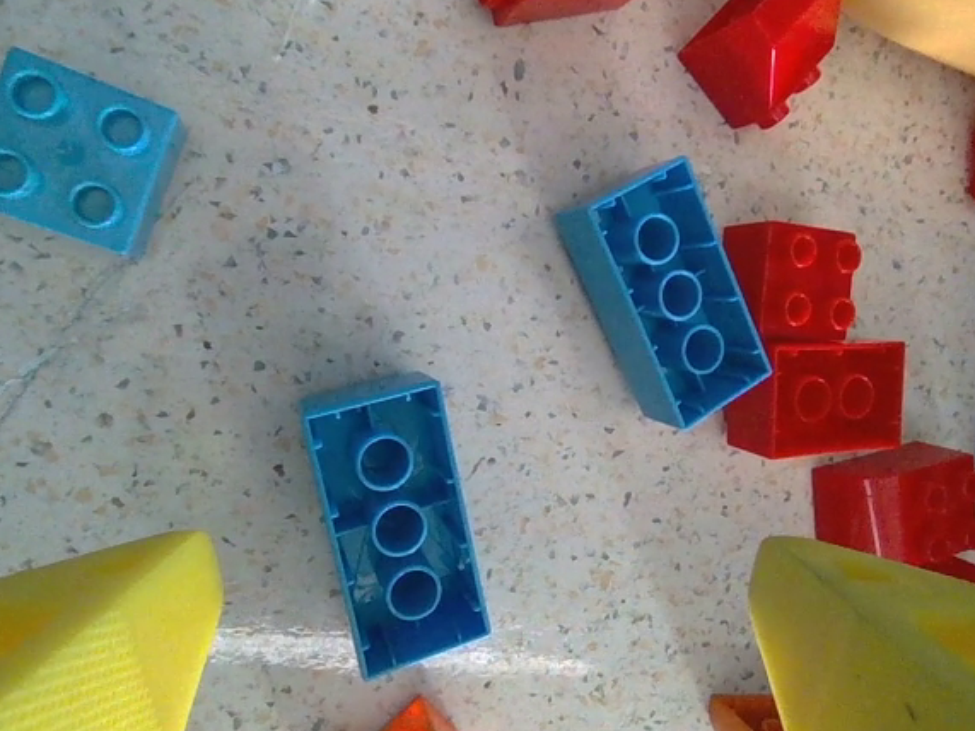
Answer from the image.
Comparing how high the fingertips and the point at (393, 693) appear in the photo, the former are higher.
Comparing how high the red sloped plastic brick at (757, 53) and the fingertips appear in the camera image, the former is higher.
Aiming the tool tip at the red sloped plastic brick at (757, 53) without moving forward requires 0.069 m right and 0.058 m up.
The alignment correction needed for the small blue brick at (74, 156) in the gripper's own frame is 0.081 m left and 0.044 m up.
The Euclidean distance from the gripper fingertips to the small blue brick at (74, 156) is 0.110 m.
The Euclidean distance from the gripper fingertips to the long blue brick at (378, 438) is 0.059 m.
